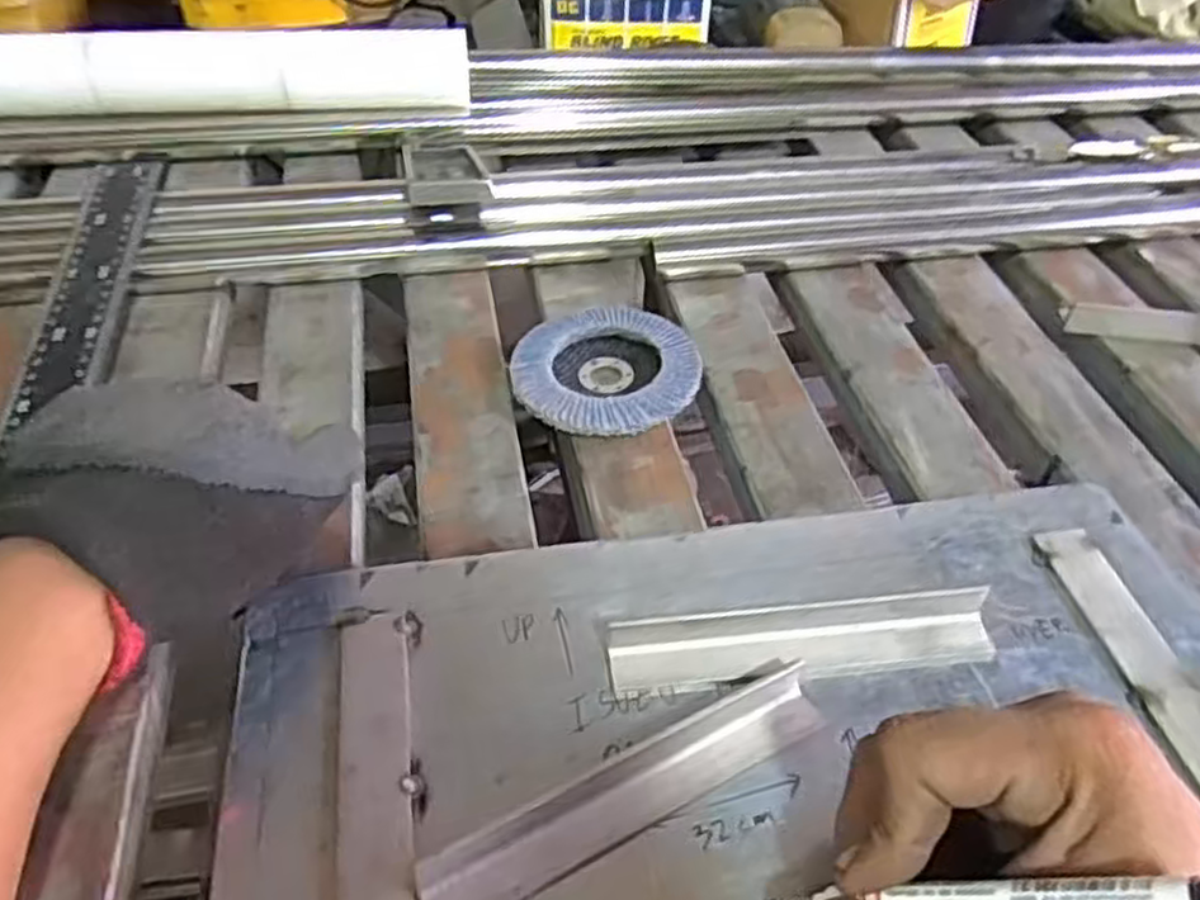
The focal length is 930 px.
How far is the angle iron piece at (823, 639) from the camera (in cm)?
35.7
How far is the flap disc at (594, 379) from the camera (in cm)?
48.3
